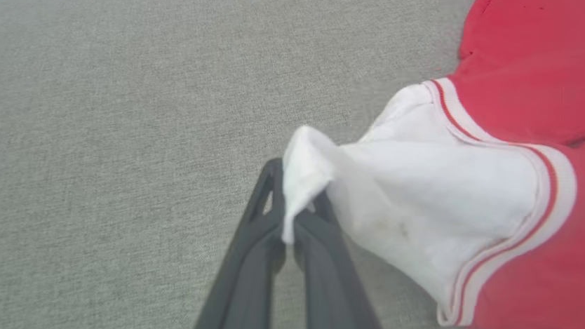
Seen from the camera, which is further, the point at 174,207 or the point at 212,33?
the point at 212,33

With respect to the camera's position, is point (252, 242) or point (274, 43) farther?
point (274, 43)

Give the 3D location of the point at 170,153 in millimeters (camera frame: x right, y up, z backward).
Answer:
(-73, 7, -210)

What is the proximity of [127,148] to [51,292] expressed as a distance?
0.086 m

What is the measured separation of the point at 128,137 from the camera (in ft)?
0.718

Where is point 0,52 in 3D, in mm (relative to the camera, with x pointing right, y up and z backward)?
(-250, 95, -289)

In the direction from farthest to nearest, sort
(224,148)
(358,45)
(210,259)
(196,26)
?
1. (196,26)
2. (358,45)
3. (224,148)
4. (210,259)

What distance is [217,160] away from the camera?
0.674 ft

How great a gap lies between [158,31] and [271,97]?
132 mm

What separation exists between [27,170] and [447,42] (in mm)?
299

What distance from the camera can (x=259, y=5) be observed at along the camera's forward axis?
0.301 m

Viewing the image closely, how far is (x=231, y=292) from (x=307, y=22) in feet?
0.849

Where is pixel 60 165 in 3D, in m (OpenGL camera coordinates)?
(-0.139, -0.001, -0.210)

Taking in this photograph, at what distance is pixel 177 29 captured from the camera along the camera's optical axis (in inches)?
11.31

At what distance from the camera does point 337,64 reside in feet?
0.808

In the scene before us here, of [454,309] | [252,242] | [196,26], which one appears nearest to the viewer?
[252,242]

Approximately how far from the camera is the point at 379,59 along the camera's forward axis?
24.7 centimetres

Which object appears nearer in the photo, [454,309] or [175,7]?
[454,309]

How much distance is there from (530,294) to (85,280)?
0.697 feet

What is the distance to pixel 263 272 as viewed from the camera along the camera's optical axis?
0.069 meters

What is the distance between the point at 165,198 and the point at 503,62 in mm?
243

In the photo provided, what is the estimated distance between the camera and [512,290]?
0.508 ft

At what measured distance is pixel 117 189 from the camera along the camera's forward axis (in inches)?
7.81
